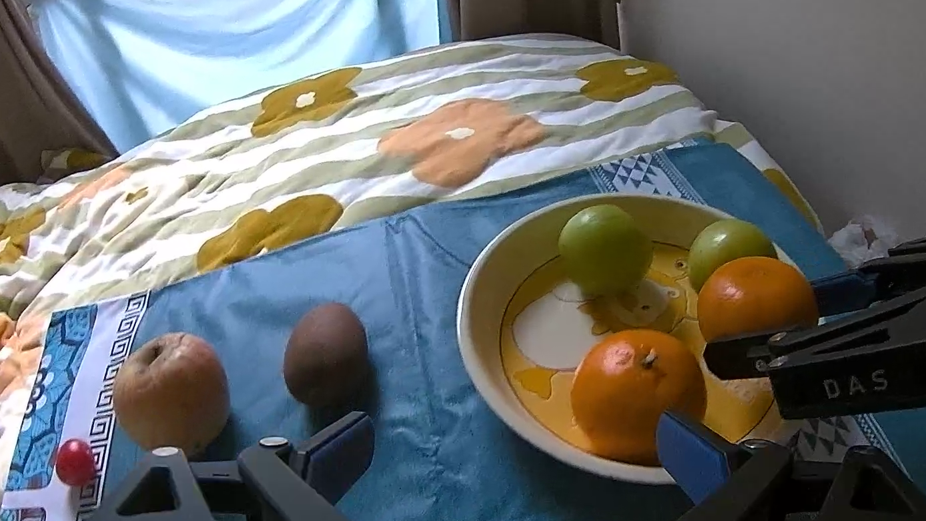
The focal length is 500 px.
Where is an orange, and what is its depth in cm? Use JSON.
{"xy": [634, 389], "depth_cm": 19.3}
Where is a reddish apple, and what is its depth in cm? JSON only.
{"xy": [169, 390], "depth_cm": 20.5}
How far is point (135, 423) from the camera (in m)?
0.20
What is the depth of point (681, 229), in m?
0.31
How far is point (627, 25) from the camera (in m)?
1.26
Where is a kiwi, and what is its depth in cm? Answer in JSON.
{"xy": [323, 353], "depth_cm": 24.3}
